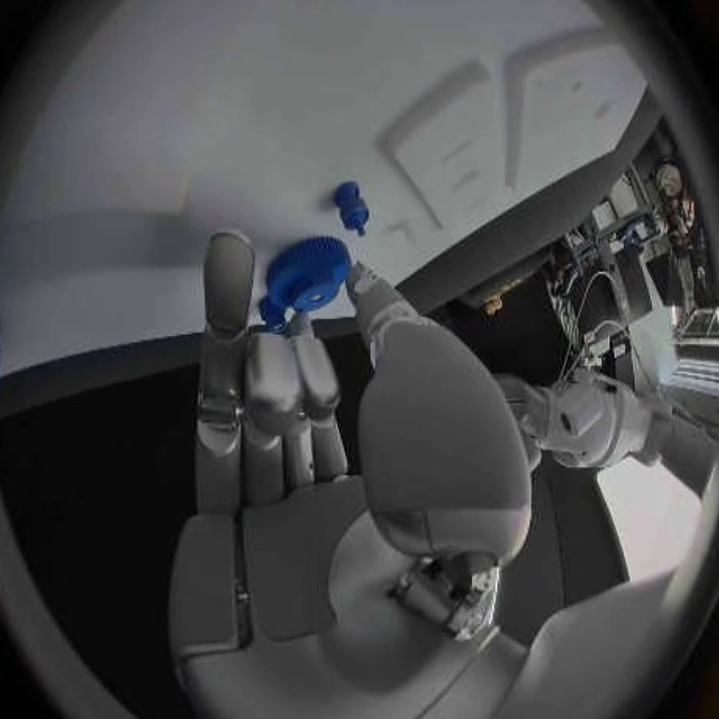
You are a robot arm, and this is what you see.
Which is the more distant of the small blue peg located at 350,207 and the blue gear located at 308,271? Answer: blue gear
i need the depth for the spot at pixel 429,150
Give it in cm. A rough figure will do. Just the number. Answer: 7
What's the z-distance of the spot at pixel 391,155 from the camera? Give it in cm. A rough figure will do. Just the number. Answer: 8
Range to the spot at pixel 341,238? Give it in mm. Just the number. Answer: 125
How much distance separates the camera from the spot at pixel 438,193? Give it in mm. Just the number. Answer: 104
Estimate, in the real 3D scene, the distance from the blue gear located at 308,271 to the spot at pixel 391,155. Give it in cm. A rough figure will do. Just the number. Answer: 7
